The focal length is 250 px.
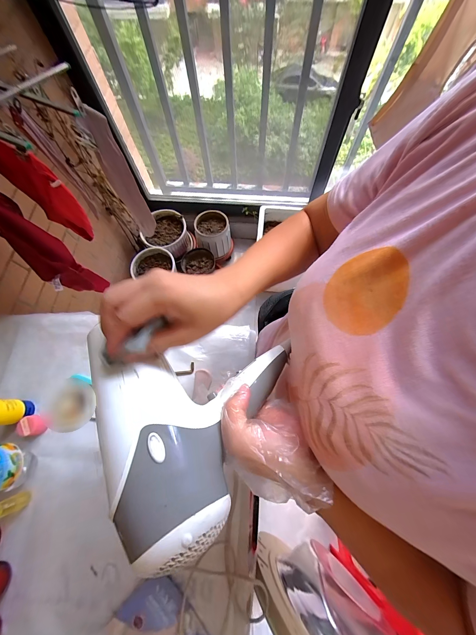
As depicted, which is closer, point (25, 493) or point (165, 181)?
point (25, 493)

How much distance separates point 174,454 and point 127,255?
137.2cm

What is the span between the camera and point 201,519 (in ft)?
0.541

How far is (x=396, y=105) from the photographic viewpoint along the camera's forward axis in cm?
71.9

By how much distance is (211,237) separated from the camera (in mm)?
1265

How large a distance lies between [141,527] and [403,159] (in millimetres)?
329

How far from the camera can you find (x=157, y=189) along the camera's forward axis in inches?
55.97

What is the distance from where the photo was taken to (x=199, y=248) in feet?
4.399

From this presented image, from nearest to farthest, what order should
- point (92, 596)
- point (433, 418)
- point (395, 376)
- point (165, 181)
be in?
point (433, 418), point (395, 376), point (92, 596), point (165, 181)

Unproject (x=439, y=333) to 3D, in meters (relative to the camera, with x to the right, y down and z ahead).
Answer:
(0.123, 0.010, 0.150)

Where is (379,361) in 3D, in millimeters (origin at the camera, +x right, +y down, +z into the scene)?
(99, 31, 173)

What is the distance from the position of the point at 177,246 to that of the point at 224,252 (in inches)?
10.95

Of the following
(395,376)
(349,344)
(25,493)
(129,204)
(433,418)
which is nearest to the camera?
(433,418)

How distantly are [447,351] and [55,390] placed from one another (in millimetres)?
558

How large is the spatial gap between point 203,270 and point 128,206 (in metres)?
0.677

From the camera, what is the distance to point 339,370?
18.6cm

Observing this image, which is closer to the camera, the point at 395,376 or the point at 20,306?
the point at 395,376

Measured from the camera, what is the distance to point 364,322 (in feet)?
0.615

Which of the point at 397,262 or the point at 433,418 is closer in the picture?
the point at 433,418

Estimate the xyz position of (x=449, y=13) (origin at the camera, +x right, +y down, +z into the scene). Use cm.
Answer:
(45.9, -65.9, 53.5)

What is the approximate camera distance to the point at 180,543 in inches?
6.17

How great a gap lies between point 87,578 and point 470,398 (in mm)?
528

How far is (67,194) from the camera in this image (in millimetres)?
458
